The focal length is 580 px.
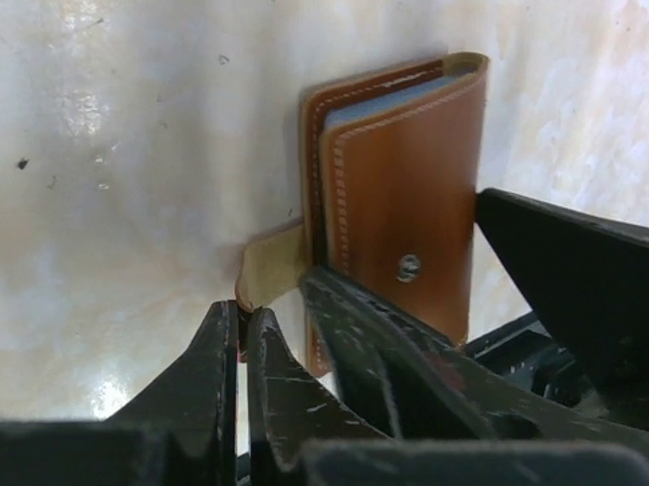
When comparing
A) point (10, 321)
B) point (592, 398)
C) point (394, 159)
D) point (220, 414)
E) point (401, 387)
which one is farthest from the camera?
point (592, 398)

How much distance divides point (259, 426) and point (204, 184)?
9.0cm

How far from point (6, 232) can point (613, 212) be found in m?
0.331

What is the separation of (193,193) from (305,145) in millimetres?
36

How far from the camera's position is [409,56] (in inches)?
7.55

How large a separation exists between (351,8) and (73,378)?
0.421 feet

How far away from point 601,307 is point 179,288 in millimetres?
136

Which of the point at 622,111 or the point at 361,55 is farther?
the point at 622,111

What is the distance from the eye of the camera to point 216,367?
0.318 feet

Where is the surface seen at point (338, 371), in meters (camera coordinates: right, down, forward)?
(0.004, 0.038, 0.174)

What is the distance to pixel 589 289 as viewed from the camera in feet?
0.663

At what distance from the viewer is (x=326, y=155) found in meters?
0.161

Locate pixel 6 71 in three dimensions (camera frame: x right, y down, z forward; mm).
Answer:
(-64, -35, 109)

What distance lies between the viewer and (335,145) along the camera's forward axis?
159mm

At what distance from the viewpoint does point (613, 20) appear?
0.909 feet

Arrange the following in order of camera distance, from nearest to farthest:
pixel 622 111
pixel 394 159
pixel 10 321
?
pixel 10 321 → pixel 394 159 → pixel 622 111

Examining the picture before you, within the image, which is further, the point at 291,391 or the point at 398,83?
the point at 398,83

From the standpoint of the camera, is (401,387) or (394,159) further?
(394,159)

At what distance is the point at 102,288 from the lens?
0.141 m

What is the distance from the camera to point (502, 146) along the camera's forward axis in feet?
0.818

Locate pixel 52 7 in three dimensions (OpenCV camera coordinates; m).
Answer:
(-0.056, -0.048, 0.112)

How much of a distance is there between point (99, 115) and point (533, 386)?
30.7cm

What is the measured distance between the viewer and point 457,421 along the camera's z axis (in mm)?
127
